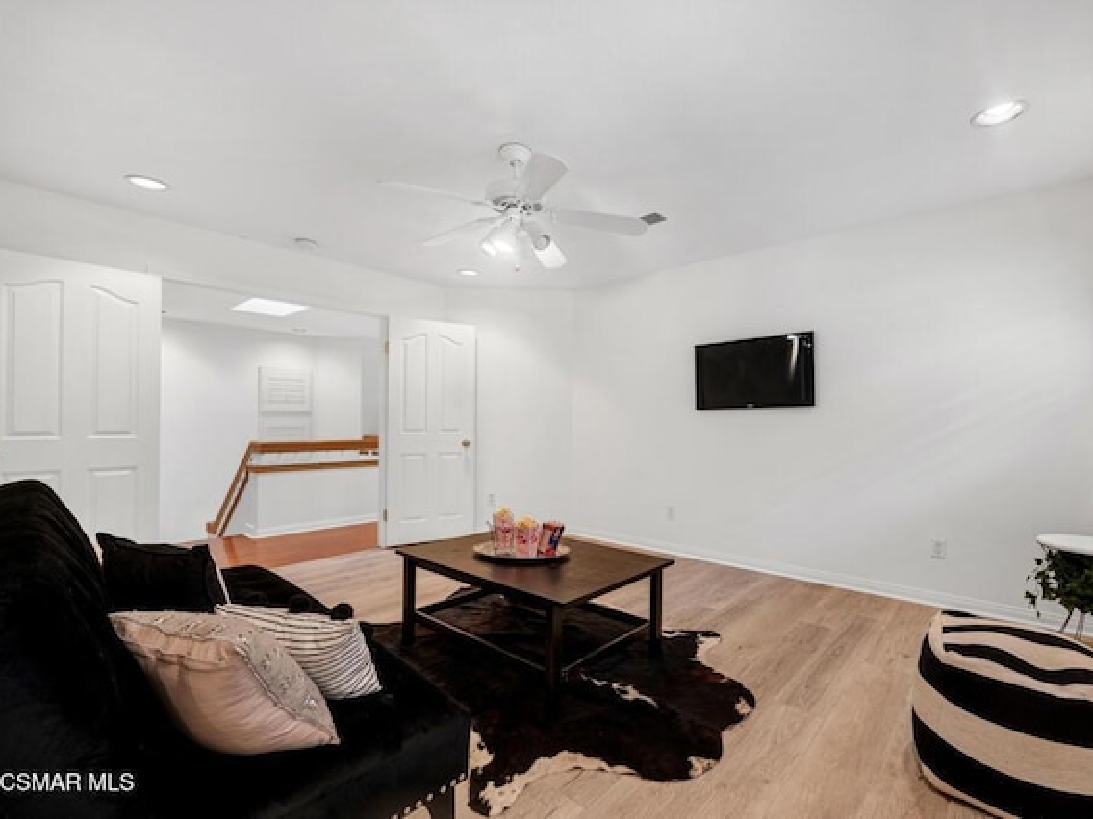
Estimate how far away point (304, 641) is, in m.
1.25
